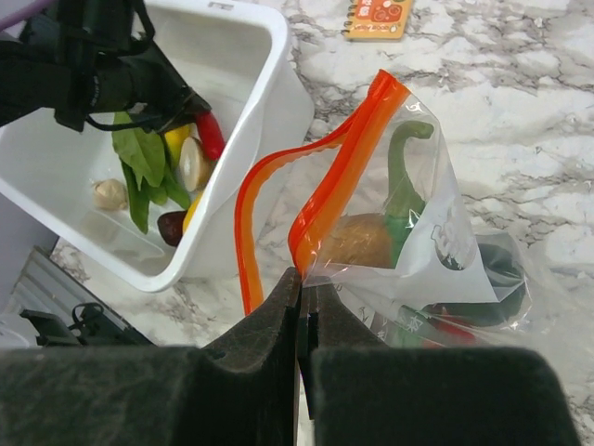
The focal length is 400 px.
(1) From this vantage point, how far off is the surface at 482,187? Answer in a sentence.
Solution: The surface at 482,187 lies at roughly 41.8 cm from the camera.
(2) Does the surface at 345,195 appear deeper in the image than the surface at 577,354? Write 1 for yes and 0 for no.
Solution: 0
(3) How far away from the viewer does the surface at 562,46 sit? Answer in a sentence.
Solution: The photo places the surface at 562,46 at a depth of 41.1 cm.
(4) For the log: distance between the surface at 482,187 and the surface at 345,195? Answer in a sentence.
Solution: distance from the surface at 482,187 to the surface at 345,195 is roughly 33.9 cm
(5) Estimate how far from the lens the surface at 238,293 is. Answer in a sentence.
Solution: In this image, the depth of the surface at 238,293 is roughly 53.1 cm.
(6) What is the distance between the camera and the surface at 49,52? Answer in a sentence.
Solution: The camera sees the surface at 49,52 at a depth of 35.0 cm.
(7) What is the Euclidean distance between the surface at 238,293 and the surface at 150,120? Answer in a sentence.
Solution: distance from the surface at 238,293 to the surface at 150,120 is roughly 23.7 cm
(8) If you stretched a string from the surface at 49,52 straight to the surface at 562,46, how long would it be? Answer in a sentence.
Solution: The vector from the surface at 49,52 to the surface at 562,46 has a length of 49.9 cm.
